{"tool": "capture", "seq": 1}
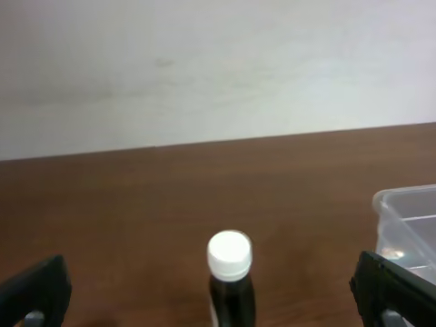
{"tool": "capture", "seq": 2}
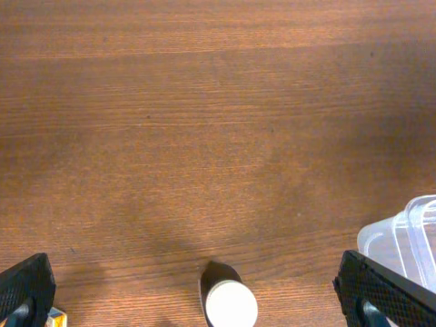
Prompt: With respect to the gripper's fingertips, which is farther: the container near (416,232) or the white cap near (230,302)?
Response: the container

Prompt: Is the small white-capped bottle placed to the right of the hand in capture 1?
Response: yes

